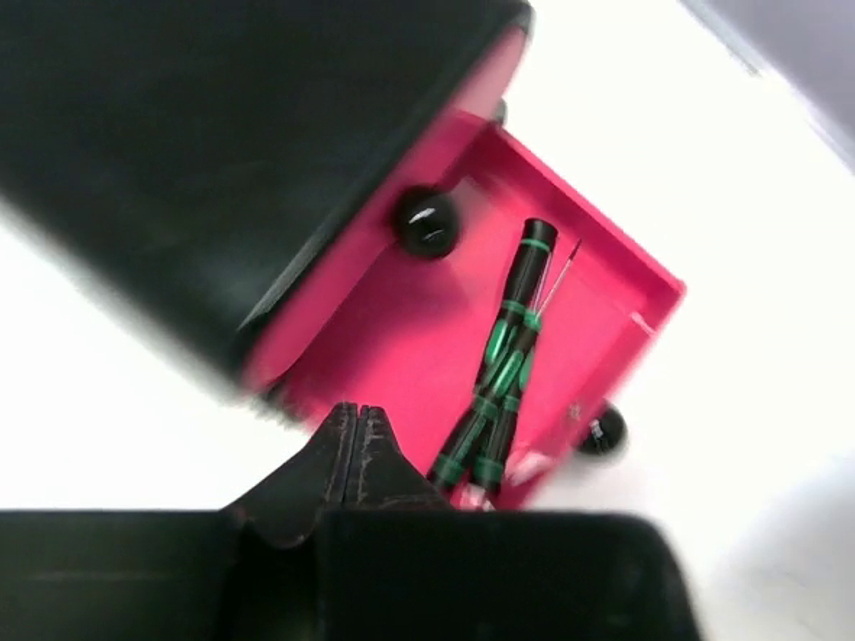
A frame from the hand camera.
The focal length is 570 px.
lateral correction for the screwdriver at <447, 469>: right
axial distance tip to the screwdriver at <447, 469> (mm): 49
